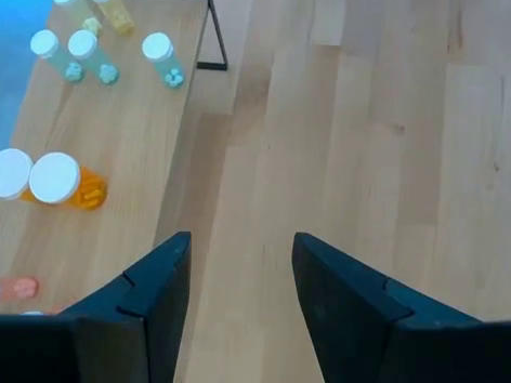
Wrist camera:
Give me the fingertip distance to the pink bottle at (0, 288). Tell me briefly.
11 inches away.
